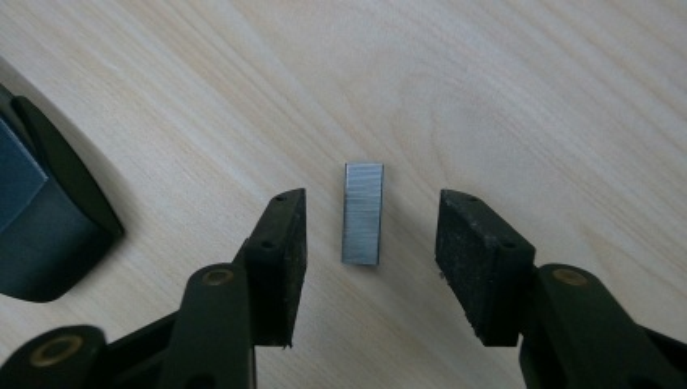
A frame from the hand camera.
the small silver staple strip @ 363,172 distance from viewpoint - 4.6 inches.
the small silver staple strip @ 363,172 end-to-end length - 1.3 inches.
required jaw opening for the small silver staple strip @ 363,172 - 0.5 inches.
